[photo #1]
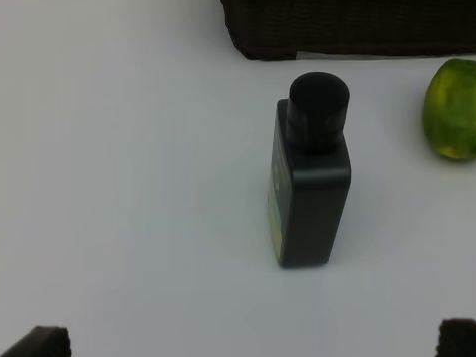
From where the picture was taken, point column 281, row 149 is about 356mm away.
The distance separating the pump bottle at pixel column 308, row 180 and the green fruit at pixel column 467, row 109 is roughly 167mm.
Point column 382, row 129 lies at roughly 491mm from the camera.
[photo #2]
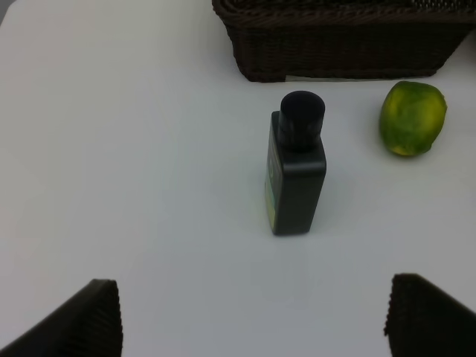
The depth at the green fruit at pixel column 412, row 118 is 434mm.
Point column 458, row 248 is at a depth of 408mm.
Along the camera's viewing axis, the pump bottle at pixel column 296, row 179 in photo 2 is 339mm out.
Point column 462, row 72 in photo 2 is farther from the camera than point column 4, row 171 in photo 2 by 98mm.
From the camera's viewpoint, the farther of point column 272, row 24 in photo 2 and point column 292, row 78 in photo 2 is point column 292, row 78 in photo 2.
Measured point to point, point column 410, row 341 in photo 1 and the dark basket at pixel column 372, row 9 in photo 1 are 256mm apart.
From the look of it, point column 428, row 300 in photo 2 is 102mm from the camera.
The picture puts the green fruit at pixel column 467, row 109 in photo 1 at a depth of 435mm.
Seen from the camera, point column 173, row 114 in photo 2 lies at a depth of 502mm.
